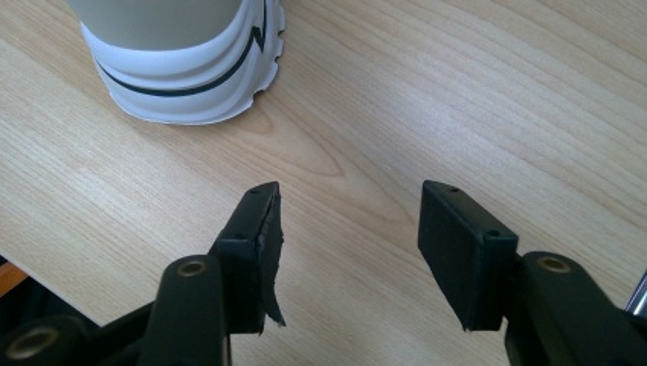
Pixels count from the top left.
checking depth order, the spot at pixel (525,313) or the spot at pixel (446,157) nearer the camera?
The spot at pixel (525,313)
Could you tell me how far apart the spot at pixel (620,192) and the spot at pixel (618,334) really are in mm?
144 millimetres
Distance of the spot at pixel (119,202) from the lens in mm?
154 millimetres
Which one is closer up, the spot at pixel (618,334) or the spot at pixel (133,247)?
The spot at pixel (618,334)
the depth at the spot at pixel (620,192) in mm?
156 millimetres
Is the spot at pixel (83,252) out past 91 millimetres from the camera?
Yep
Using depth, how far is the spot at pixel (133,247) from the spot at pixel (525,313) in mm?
154 millimetres
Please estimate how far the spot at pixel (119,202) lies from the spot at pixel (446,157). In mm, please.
155 millimetres
